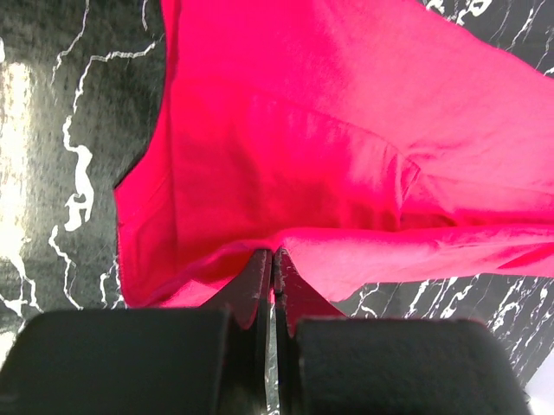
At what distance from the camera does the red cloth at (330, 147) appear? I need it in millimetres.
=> 239 mm from the camera.
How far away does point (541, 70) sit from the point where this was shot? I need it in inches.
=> Depth: 11.9 in.
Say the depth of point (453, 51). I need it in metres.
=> Its depth is about 0.247 m.
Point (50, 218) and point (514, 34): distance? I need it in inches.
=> Best guess: 14.5 in.
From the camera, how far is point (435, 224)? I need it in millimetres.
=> About 323 mm from the camera.
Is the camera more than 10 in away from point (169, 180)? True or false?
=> false
